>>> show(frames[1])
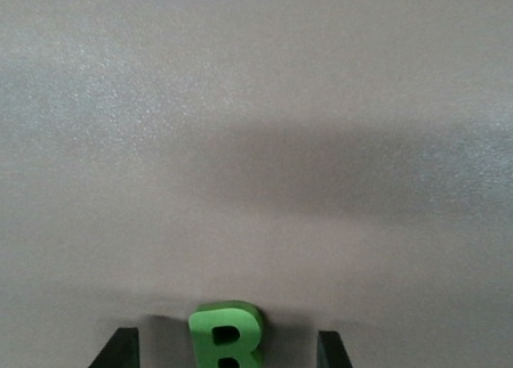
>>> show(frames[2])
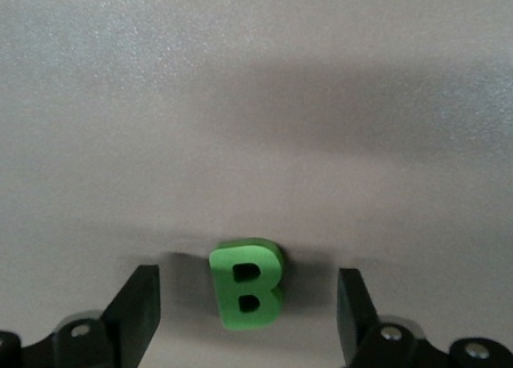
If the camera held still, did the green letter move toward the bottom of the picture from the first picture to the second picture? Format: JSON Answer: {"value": "no"}
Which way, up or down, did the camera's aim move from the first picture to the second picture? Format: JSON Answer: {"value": "down"}
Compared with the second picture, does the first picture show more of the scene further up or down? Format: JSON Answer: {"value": "up"}
